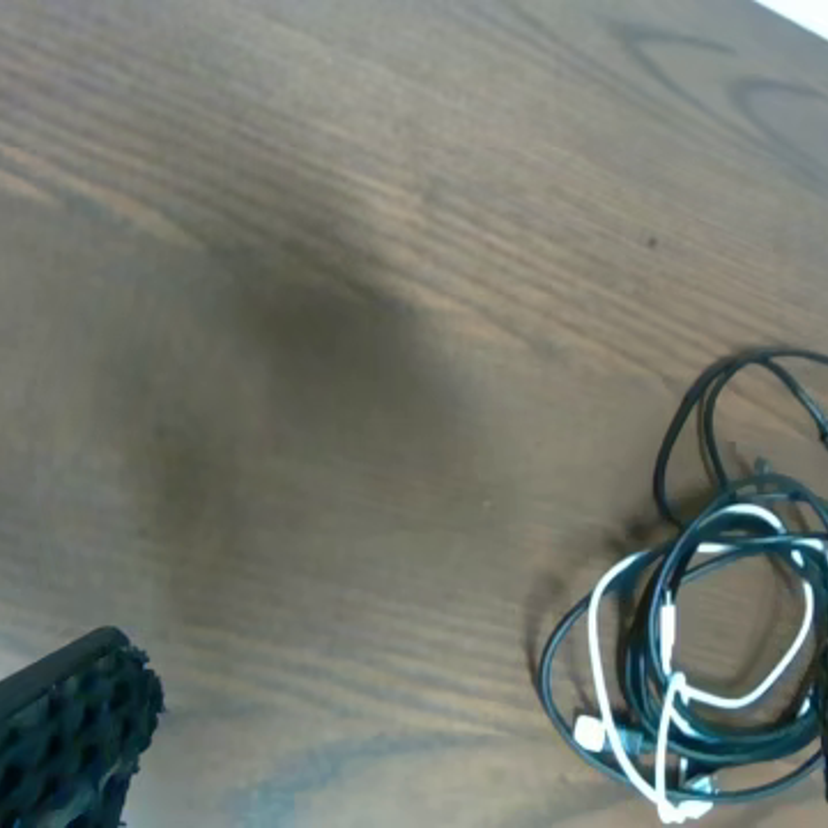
the coil at column 721, row 645 L/R = right
tool tip to the coil at column 721, row 645 along axis (cm) = 21.3
